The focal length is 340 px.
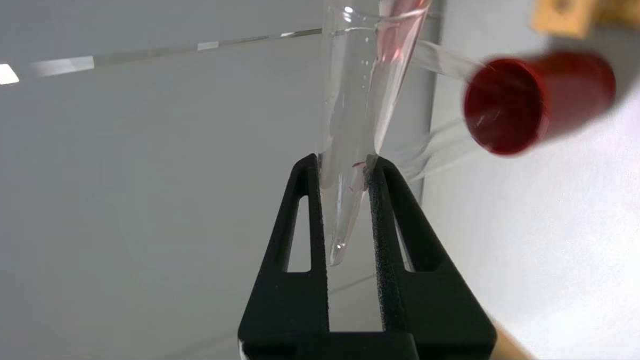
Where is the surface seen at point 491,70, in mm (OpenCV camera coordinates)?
(145, -93, 291)

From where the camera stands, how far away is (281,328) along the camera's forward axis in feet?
0.23

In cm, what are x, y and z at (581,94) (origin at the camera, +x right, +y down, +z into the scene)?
(20.2, -6.6, 26.6)

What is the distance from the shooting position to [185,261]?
0.45 m

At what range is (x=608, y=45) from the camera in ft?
0.92

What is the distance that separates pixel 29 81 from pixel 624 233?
54.5 centimetres

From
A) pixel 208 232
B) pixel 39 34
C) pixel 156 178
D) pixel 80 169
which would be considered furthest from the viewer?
pixel 208 232

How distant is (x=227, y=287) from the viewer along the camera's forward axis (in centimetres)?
50.1

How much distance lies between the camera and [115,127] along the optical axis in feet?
1.13

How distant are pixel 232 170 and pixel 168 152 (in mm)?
77

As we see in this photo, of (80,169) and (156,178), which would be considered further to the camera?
(156,178)

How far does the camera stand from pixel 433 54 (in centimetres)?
45.6

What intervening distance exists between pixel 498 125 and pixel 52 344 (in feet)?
1.87

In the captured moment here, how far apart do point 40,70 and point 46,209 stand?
0.14 meters

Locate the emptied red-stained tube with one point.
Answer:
(358, 112)

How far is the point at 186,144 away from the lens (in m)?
0.38

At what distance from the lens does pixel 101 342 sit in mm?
451

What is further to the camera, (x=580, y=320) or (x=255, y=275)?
(x=255, y=275)
